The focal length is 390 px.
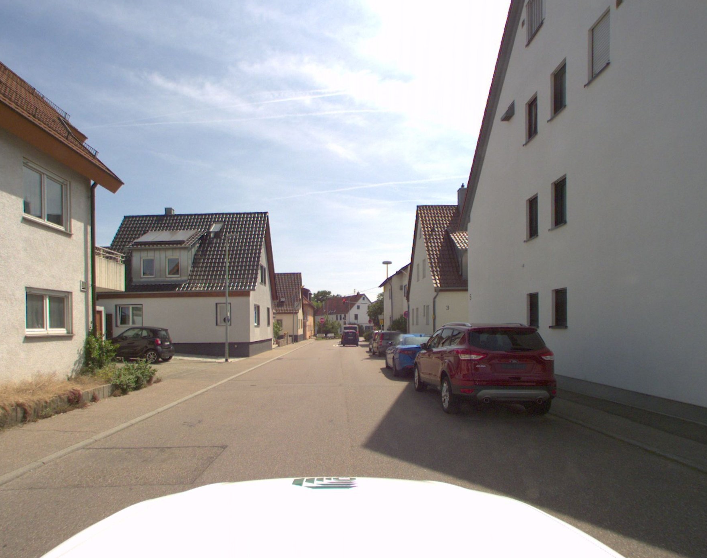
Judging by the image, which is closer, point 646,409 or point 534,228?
point 646,409

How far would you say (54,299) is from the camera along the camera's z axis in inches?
346

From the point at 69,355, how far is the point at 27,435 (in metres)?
4.19

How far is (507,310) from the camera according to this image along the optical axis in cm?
1341

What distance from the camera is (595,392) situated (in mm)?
8808

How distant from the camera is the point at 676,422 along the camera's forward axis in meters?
6.40

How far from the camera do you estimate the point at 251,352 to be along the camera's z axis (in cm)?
2250

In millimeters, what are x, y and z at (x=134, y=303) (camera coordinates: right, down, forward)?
(-13149, 1422, 22166)

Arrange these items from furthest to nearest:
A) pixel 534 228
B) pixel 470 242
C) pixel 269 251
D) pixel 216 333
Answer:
pixel 269 251, pixel 216 333, pixel 470 242, pixel 534 228

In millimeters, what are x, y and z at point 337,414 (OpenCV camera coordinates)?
(-322, 2457, 6889)

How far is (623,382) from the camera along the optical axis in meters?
8.07

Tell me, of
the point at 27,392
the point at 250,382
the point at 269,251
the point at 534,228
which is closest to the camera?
the point at 27,392

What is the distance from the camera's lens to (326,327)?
71.9 m

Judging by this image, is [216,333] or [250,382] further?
[216,333]

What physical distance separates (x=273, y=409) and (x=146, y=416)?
2.36 metres

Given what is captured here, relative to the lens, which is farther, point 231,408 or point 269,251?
point 269,251

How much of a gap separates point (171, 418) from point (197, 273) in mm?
18123

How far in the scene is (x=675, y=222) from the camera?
719 centimetres

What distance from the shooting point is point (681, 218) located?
279 inches

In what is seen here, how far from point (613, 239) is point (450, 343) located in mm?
4075

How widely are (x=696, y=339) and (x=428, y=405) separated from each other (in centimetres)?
433

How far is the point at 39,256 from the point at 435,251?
19.8 m

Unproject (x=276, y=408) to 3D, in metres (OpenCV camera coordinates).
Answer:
(-1.58, 2.58, 7.50)
